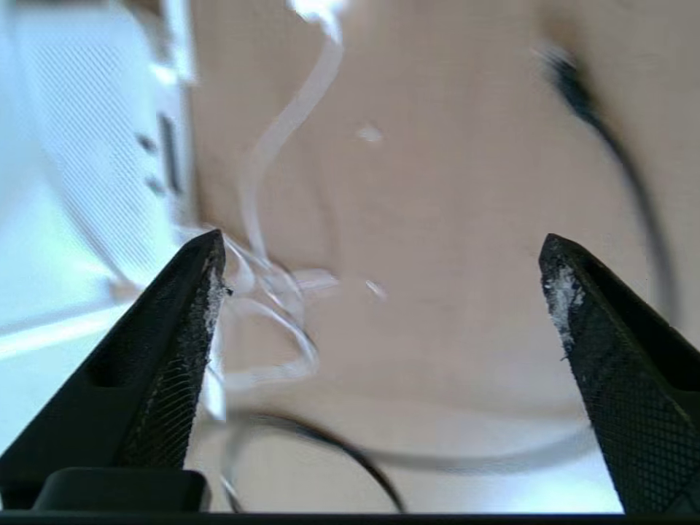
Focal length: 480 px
Distance between point (259,154) and point (26,103) please
(in inches) -> About 7.6 inches
Checking: how far is point (363,224) from my camera right now, in inches? -> About 13.4 inches
Report the depth value at point (4,195). (in inches) -> About 14.5 inches
Which has the larger depth value, point (421,98) or point (26,103)? -> Point (26,103)
I'd like the distance from the camera to point (313,300). (in inches) -> About 15.1 inches
I need the actual distance from point (4,195) to point (52,192), not the on-screen one. (in inches) -> About 1.4 inches
Estimate how far from the lens point (52,192) is. (in inches) -> About 15.6 inches
